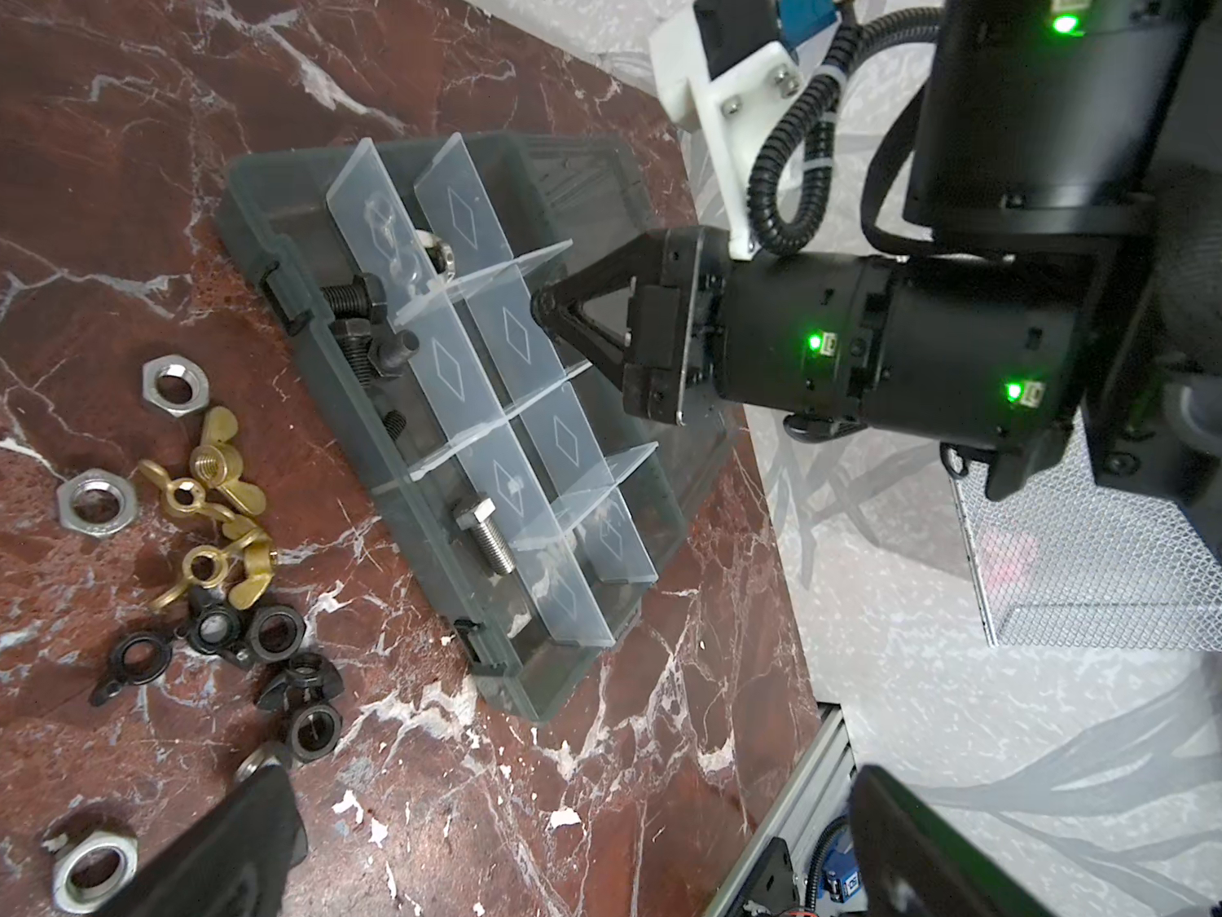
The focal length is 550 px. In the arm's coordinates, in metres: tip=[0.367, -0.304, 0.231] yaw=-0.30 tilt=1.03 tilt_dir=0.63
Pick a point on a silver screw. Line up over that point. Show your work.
Silver screw: at (475, 511)
Spot straight below the gripper: (221, 720)
Offset right in the picture ≈ 0.106 m
Offset up in the picture ≈ 0.102 m
Picture right, in the arm's axes = (cos(yaw), sin(yaw)) = (cos(-0.30), sin(-0.30)) = (0.955, -0.296)
Picture up, in the arm's axes = (-sin(yaw), cos(yaw)) = (0.296, 0.955)
Move = offset right · picture right + offset up · picture up = 0.106 · (0.955, -0.296) + 0.102 · (0.296, 0.955) = (0.131, 0.066) m
Goal = tip + move = (0.367, -0.304) + (0.131, 0.066) = (0.498, -0.238) m
Length of the move = √(0.131² + 0.066²) = 0.147 m
Lined up before moving (within 0.02 m)? 0.147 ≥ 0.02, so no
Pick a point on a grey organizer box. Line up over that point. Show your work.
Grey organizer box: at (594, 480)
Spot straight below the gripper: (221, 720)
Offset right in the picture ≈ 0.187 m
Offset up in the picture ≈ 0.133 m
Picture right, in the arm's axes = (cos(yaw), sin(yaw)) = (cos(-0.30), sin(-0.30)) = (0.955, -0.296)
Picture up, in the arm's axes = (-sin(yaw), cos(yaw)) = (0.296, 0.955)
Move = offset right · picture right + offset up · picture up = 0.187 · (0.955, -0.296) + 0.133 · (0.296, 0.955) = (0.218, 0.072) m
Goal = tip + move = (0.367, -0.304) + (0.218, 0.072) = (0.585, -0.232) m
Length of the move = √(0.218² + 0.072²) = 0.230 m
Lined up before moving (within 0.02 m)? 0.230 ≥ 0.02, so no
